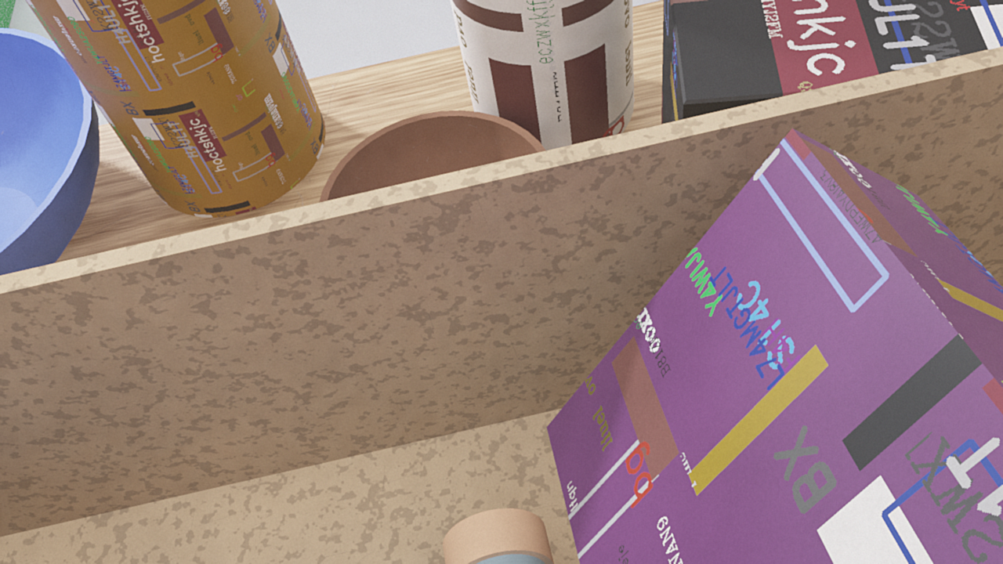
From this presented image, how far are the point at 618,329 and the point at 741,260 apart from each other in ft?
0.296

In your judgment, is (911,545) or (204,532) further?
(204,532)

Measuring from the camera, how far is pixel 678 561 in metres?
0.166

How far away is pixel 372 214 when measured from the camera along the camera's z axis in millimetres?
206

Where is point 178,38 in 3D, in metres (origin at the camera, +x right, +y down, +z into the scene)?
(-0.108, -0.082, 0.298)

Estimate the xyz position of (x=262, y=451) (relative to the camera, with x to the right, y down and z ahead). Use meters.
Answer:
(-0.077, 0.054, 0.285)

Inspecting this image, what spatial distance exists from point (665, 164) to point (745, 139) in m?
0.019

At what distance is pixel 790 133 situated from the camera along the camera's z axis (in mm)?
177

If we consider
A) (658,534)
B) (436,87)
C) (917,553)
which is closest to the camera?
(917,553)

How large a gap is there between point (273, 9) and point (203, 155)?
61 millimetres

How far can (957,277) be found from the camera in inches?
6.11

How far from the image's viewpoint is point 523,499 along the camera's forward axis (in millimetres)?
282

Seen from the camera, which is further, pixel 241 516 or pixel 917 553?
pixel 241 516

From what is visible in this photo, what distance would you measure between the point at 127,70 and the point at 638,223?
0.188 m

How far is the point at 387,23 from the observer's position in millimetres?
1529

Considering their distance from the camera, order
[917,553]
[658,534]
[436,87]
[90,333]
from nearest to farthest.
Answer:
1. [917,553]
2. [658,534]
3. [90,333]
4. [436,87]

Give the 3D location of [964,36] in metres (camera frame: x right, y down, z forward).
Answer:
(0.127, -0.068, 0.245)

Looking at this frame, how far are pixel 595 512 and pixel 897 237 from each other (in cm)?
8.5

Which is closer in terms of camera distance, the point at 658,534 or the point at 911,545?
the point at 911,545

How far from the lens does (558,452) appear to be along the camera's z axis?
21.4 cm

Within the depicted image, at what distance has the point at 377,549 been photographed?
0.914 feet

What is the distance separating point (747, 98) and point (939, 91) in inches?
1.97

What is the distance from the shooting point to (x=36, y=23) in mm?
1668
